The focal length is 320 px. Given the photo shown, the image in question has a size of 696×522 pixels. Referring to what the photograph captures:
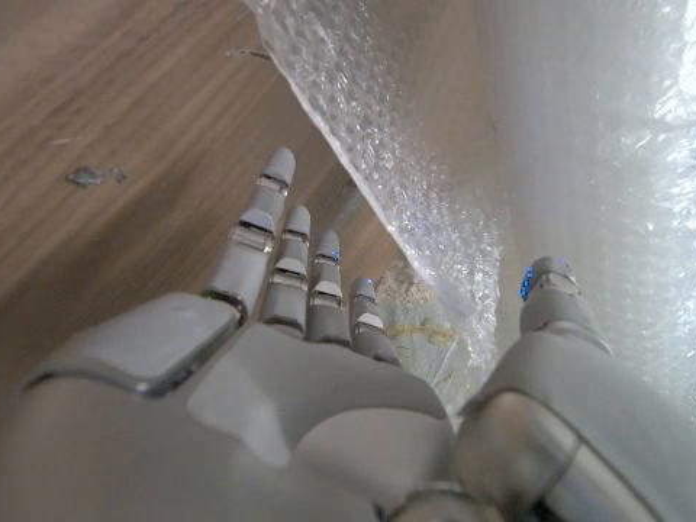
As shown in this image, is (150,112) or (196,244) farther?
(196,244)

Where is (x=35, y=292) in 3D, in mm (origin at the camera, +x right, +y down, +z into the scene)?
(-160, 15, 173)

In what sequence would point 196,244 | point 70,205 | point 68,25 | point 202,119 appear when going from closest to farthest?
1. point 68,25
2. point 70,205
3. point 202,119
4. point 196,244

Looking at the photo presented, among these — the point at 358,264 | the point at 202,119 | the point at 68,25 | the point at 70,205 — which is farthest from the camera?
the point at 358,264

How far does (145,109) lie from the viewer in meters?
0.18

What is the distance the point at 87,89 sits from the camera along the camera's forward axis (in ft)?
0.51

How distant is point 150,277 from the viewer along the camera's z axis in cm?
22.2

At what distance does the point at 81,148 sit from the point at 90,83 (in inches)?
1.11

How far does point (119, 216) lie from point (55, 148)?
0.04 meters

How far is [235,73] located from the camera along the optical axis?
211 mm

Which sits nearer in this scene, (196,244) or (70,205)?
(70,205)

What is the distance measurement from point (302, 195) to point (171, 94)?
0.459ft

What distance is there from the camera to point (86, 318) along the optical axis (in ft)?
0.65

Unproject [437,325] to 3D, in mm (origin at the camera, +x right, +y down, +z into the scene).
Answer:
(162, 108, 570)

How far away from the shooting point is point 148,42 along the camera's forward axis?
0.549 feet

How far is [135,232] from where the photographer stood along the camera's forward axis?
0.664ft

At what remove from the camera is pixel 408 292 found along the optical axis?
0.61 m

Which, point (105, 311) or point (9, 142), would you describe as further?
point (105, 311)

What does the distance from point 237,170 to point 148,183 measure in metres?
0.06

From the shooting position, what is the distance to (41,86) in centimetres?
14.3

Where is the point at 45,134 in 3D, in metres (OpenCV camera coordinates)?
(-0.133, -0.052, 0.150)

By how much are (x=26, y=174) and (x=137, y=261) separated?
0.07m
